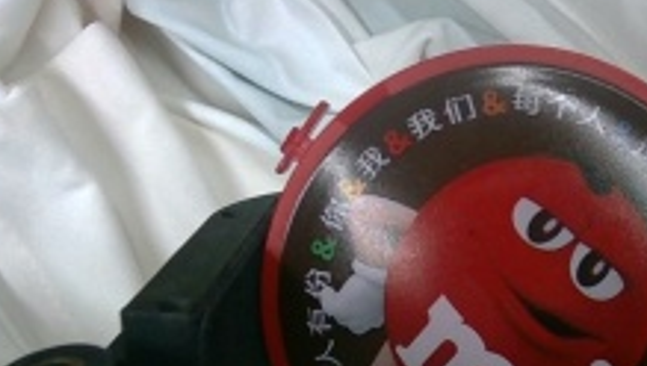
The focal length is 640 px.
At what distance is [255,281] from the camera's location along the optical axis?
8.2 cm

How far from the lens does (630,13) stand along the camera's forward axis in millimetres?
195

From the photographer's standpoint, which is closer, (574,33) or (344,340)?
(344,340)

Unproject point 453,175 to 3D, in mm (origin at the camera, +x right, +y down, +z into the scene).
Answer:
(15, -1, 74)

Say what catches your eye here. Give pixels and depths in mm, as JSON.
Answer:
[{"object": "red cartoon lid", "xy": [509, 284], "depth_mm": 74}]

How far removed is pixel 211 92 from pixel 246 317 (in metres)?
0.21

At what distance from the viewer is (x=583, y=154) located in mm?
71

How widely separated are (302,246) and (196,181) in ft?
0.62

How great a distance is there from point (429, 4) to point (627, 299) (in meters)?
0.22

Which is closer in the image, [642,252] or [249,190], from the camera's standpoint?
[642,252]

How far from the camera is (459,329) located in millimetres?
76

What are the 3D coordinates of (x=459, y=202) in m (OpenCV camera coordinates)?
(0.016, 0.002, 0.074)

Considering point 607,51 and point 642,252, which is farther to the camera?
point 607,51

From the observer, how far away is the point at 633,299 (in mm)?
72

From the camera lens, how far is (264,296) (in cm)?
8.1

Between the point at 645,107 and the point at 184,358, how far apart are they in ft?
0.19

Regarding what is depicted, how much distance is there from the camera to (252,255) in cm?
8.2

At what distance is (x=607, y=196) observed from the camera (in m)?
0.07
